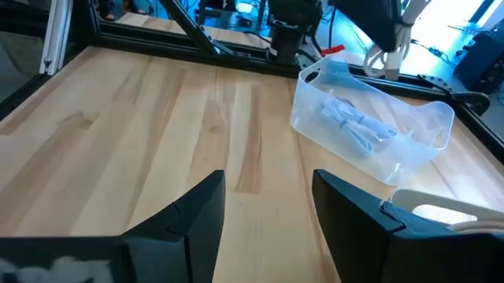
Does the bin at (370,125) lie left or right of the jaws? It's right for the bin at (370,125).
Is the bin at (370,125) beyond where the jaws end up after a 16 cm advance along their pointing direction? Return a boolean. True
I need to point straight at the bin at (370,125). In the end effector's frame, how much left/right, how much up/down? Shift 13.2 cm to the right and 3.4 cm down.
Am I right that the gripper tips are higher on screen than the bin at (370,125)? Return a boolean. False.
